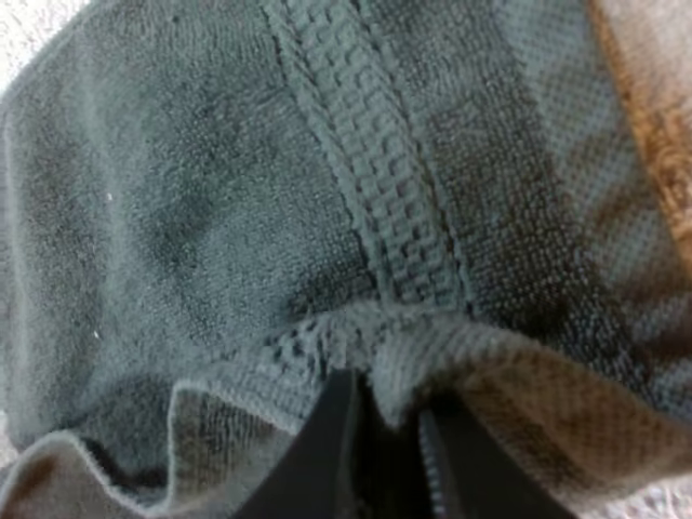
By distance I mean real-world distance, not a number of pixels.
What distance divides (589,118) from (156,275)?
10.9cm

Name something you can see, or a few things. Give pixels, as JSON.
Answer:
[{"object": "woven hem band", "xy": [378, 207]}]

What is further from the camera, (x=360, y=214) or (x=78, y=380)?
(x=78, y=380)

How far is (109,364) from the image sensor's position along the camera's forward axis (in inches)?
7.26

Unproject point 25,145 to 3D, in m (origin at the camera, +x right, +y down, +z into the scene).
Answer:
(-0.098, -0.037, 0.198)

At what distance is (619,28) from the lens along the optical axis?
132mm

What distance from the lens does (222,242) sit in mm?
158

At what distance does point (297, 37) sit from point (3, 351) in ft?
0.475

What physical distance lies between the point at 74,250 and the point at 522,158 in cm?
13.2

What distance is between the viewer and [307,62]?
5.53 inches

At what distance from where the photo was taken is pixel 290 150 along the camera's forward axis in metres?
0.146

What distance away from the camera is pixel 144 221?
0.543ft

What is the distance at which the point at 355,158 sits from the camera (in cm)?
13.5

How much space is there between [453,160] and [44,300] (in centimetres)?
13.8

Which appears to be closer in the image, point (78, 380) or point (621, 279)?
point (621, 279)

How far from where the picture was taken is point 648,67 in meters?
0.130

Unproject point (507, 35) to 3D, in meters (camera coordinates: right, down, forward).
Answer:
(0.028, -0.043, 0.121)
